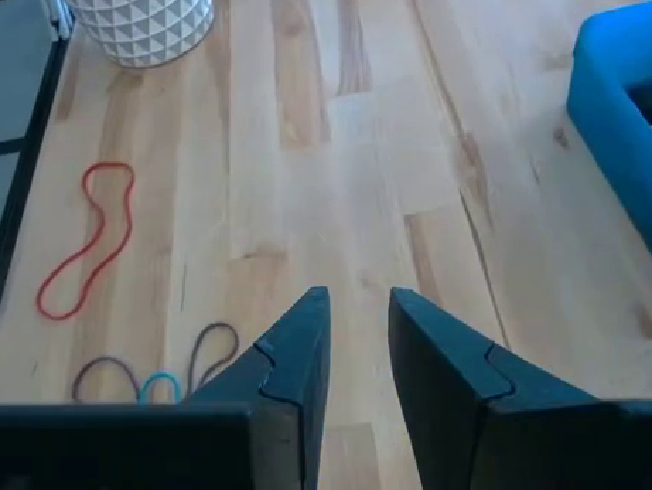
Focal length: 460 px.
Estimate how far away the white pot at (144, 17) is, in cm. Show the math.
True span ≈ 12.3 cm
Opposite edges: (78, 24), (211, 24)
Apparent span = 211 − 78 = 133 px
Distance = focal length × true span ÷ apparent span = 460 × 12.3 ÷ 133 = 42.5 cm
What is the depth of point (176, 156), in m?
0.399
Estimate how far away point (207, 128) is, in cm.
40.9
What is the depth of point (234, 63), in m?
0.446
